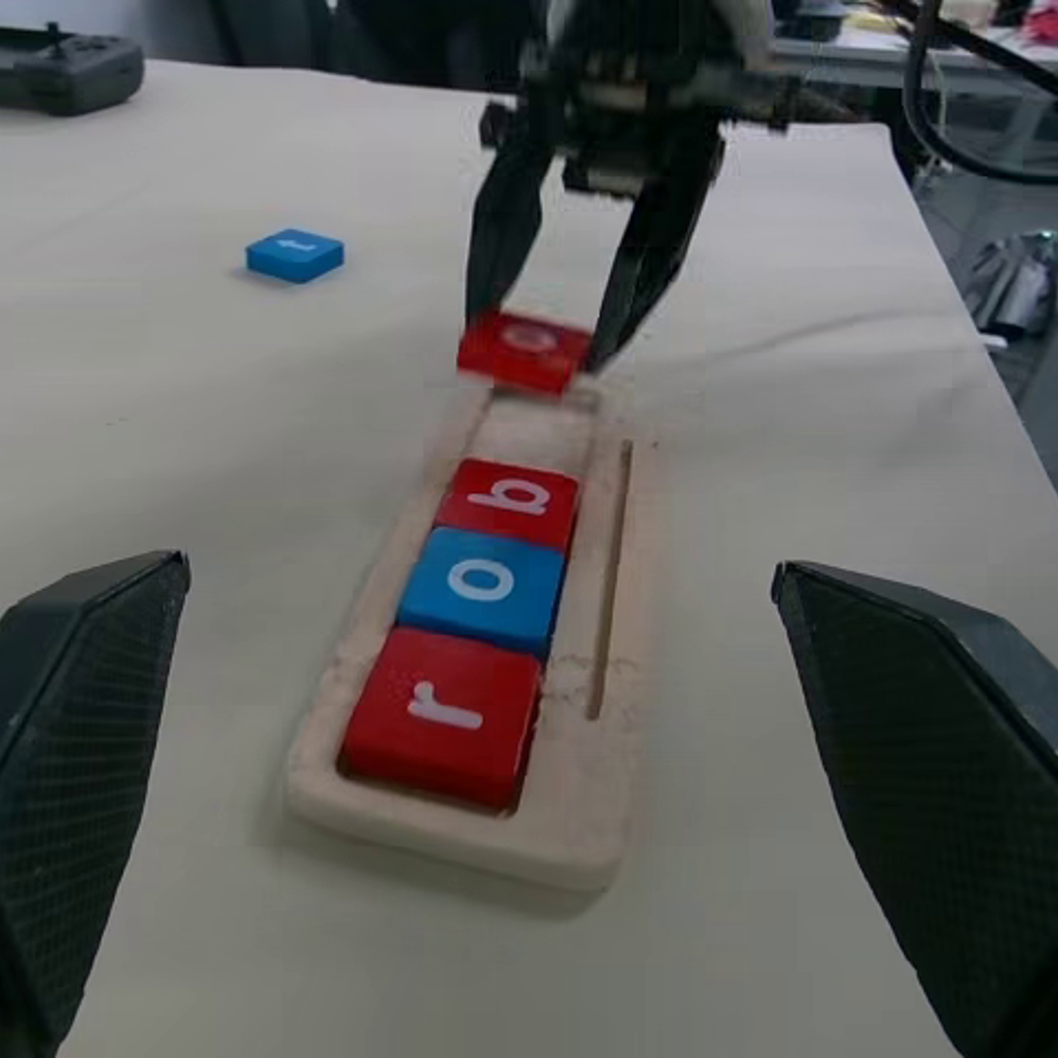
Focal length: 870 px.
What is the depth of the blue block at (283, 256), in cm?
35.9
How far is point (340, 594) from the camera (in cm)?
20.0
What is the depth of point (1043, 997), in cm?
6.1
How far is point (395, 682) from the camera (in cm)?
16.0
